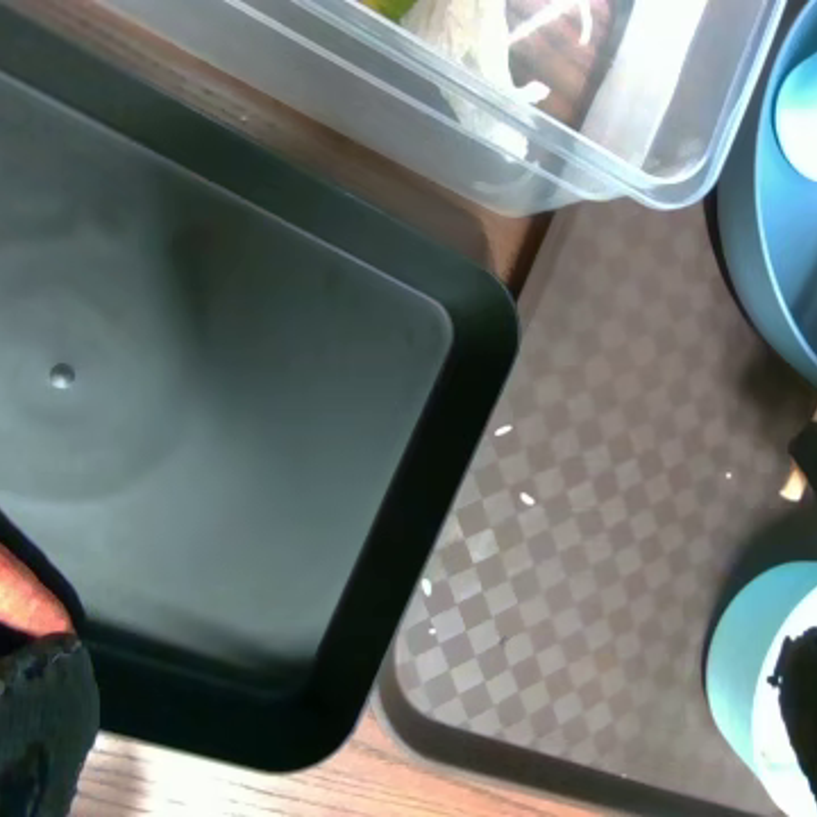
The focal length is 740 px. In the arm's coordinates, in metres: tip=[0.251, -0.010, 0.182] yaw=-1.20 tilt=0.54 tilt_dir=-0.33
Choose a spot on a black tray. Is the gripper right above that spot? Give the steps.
Black tray: at (178, 359)
Where the gripper would land: (243, 472)
Offset right in the picture ~ -0.024 m
Offset up in the picture ~ 0.041 m
Picture right, in the arm's axes = (cos(yaw), sin(yaw)) = (cos(-1.20), sin(-1.20)) = (0.362, -0.932)
Picture up, in the arm's axes = (-sin(yaw), cos(yaw)) = (0.932, 0.362)
Move = offset right * picture right + offset up * picture up = -0.024 * (0.362, -0.932) + 0.041 * (0.932, 0.362) = (0.030, 0.037) m
Target = tip + move = (0.251, -0.010) + (0.030, 0.037) = (0.281, 0.027) m
Length of the move = sqrt(0.030**2 + 0.037**2) = 0.048 m
Lined up (within 0.02 m)? 0.048 >= 0.02, so no
